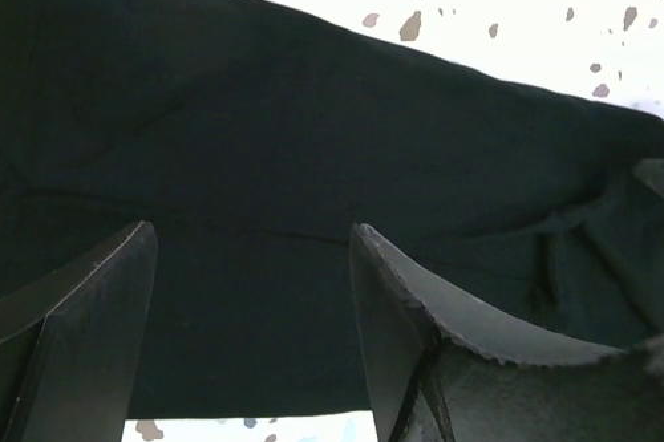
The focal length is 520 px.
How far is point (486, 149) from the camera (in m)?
0.370
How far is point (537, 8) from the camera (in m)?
0.390
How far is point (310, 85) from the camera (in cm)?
31.1
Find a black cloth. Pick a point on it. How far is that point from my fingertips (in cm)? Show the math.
Where the fingertips would meet: at (250, 231), depth ≈ 14.8 cm
Black cloth: at (234, 121), depth ≈ 29.3 cm
Forward = object depth − fingertip depth = 29.3 − 14.8 = 14.5 cm
Right of the fingertips ≈ -1.7 cm
Down from the fingertips ≈ -3.8 cm
Distance = √(forward² + right² + down²) = √(14.5² + (-1.7)² + (-3.8)²) = 15.1 cm
